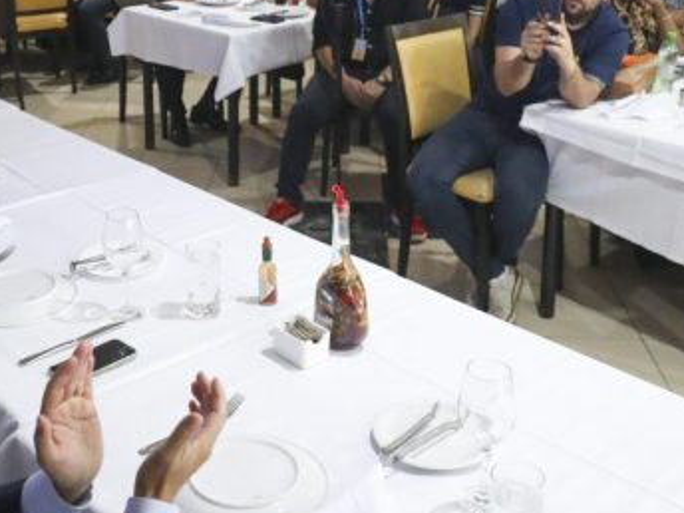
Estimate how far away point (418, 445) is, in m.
1.539
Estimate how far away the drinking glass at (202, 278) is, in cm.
197.6
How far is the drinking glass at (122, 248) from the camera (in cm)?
214.8
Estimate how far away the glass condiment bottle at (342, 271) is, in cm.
183.6
